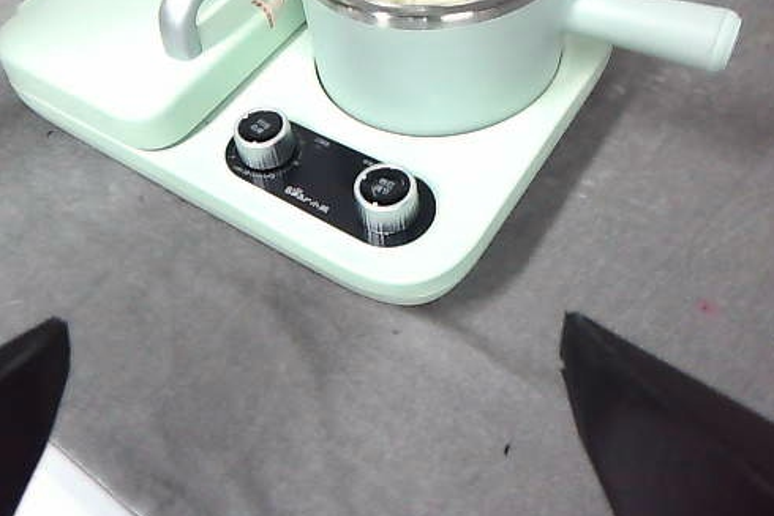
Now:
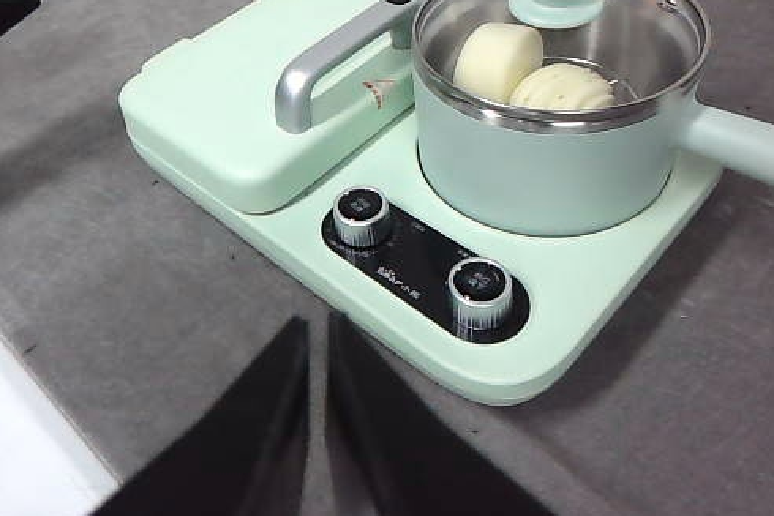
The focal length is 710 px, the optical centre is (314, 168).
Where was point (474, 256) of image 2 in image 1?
[378, 163]
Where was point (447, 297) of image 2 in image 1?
[356, 207]
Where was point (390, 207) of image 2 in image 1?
[292, 125]
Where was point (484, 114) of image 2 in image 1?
[375, 17]
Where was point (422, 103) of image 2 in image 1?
[312, 14]
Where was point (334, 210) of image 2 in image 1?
[235, 136]
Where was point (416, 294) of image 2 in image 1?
[325, 208]
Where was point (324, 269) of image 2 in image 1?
[233, 196]
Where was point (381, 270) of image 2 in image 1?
[289, 190]
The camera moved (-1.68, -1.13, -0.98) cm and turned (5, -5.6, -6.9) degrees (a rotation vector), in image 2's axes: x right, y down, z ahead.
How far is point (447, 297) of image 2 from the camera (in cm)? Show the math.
Same point in image 1: (356, 207)
Lens distortion: small
With the camera's turn undone = (356, 207) rotated by (-5, 5.6, 6.9) degrees = (418, 279)
Disparity in x = 418 - 447 = -29 px
Pixels from centre = 418 - 314 = 104 px
Depth = (focal length × move right - pixels from centre × move ahead) / disparity = (710 × (-1.68) - 104 × (-0.98)) / (-29) = (-1192.8 - (-101.92)) / (-29) = -1090.88 / (-29) = 37.6 cm
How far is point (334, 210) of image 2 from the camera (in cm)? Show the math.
Same point in image 1: (235, 136)
Lens distortion: small
With the camera's turn undone = (235, 136) rotated by (-5, 5.6, 6.9) degrees = (305, 193)
Disparity in x = 305 - 334 = -29 px
Pixels from centre = 305 - 314 = -9 px
Depth = (focal length × move right - pixels from centre × move ahead) / disparity = (710 × (-1.68) - (-9) × (-0.98)) / (-29) = (-1192.8 - 8.82) / (-29) = -1201.62 / (-29) = 41.4 cm
